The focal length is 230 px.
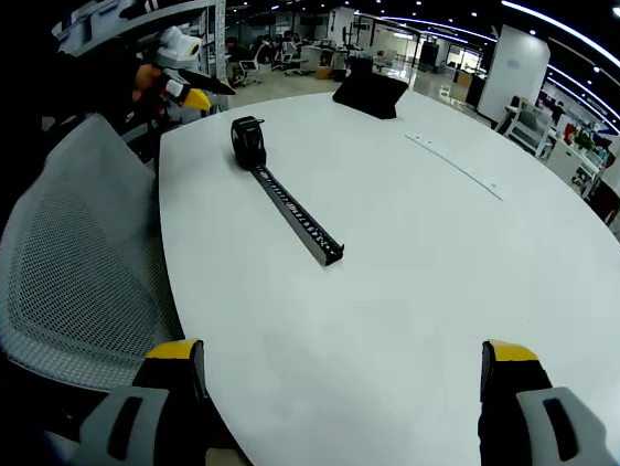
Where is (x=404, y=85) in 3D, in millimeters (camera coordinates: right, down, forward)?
(262, -434, 545)

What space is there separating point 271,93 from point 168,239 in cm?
385.7

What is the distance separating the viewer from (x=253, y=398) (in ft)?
0.56

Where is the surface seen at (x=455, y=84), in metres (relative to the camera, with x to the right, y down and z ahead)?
(3.556, -3.839, 4.216)

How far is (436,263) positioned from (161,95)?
1.706 feet

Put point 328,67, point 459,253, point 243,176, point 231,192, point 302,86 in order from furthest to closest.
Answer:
point 328,67 → point 302,86 → point 243,176 → point 231,192 → point 459,253

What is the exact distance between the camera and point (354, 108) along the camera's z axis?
25.87 inches

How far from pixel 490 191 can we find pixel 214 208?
532mm

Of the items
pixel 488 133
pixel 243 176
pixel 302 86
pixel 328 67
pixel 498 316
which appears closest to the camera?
pixel 498 316

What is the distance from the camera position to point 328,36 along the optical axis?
4245mm

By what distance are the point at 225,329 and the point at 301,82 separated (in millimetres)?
4813

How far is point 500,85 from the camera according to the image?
3.06m

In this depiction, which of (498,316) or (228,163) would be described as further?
(228,163)

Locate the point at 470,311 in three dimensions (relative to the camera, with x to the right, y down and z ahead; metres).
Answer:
(0.187, 0.095, 0.218)

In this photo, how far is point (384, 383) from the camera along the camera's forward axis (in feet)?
0.58

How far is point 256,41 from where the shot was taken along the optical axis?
3861 millimetres

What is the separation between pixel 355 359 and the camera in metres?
0.20

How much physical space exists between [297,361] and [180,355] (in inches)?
5.29

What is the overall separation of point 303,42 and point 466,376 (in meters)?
6.39

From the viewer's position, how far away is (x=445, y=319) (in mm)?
215

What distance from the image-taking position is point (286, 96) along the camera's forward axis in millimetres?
3198

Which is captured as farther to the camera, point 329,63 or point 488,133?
point 329,63

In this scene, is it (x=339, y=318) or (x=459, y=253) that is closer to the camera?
(x=339, y=318)
